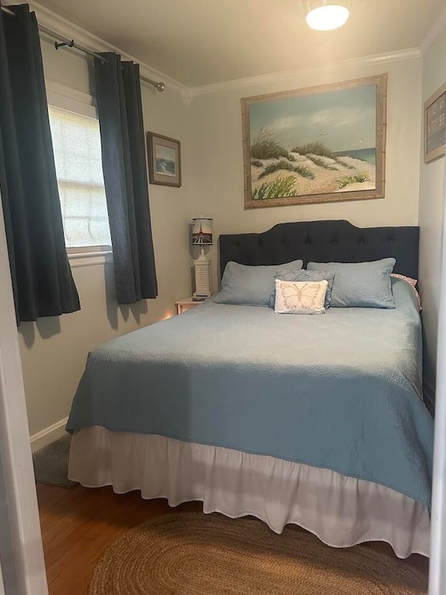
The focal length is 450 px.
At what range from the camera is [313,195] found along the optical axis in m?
3.79

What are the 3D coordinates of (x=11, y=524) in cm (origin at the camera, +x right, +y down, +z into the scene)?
(-42, 45, 91)

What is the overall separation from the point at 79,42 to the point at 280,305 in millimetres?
2112

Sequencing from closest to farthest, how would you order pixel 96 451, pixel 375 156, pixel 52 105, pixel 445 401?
1. pixel 445 401
2. pixel 96 451
3. pixel 52 105
4. pixel 375 156

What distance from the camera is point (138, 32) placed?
9.54ft

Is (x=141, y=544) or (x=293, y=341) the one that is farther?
(x=293, y=341)

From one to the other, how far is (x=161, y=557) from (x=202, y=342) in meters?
0.93

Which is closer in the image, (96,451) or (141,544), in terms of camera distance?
(141,544)

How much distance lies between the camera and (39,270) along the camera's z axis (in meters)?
2.49

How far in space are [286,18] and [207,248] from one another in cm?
203

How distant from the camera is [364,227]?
145 inches

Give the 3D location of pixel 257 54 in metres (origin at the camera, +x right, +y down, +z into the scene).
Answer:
(0.25, -1.78, 3.32)

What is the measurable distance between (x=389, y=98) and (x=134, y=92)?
1.94 meters

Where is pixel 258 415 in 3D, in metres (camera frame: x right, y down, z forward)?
(0.15, 0.49, 1.88)

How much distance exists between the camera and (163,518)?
2034mm

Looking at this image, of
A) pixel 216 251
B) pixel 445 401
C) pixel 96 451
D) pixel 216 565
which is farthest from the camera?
pixel 216 251

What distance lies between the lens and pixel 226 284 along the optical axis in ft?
11.6

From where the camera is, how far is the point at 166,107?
384cm

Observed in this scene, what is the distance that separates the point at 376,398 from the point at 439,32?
8.27ft

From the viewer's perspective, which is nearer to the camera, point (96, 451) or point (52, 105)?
point (96, 451)

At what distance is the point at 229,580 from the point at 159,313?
2403mm

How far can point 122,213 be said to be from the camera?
3033 millimetres

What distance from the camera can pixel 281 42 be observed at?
311 cm
